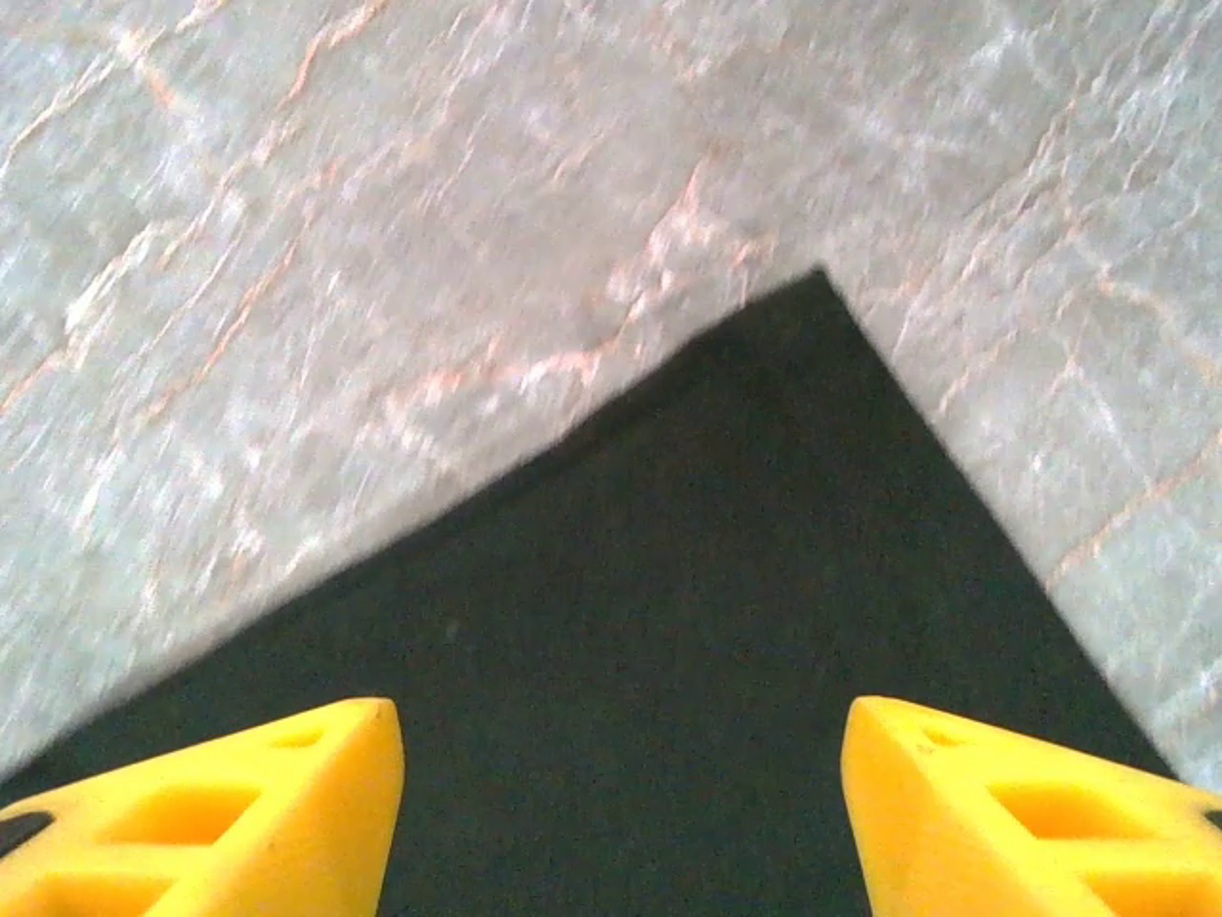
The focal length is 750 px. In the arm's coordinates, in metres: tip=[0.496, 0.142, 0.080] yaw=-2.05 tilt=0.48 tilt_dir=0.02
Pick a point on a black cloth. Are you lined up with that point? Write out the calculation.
Black cloth: pixel (625, 648)
Going straight down, the gripper lands at: (690, 619)
Gap right in the image ≈ -0.013 m
Gap up in the image ≈ -0.007 m
Image right, in the arm's axes = (cos(yaw), sin(yaw)) = (cos(-2.05), sin(-2.05)) = (-0.461, -0.887)
Image up, in the arm's axes = (-sin(yaw), cos(yaw)) = (0.887, -0.461)
Move = gap right × image right + gap up × image up = -0.013 × (-0.461, -0.887) + (-0.007) × (0.887, -0.461) = (0.000, 0.015) m
Goal = tip + move = (0.496, 0.142) + (0.000, 0.015) = (0.496, 0.157) m
Length of the move = √(0.000² + 0.015²) = 0.015 m
Lined up (within 0.02 m)? 0.015 < 0.02, so yes
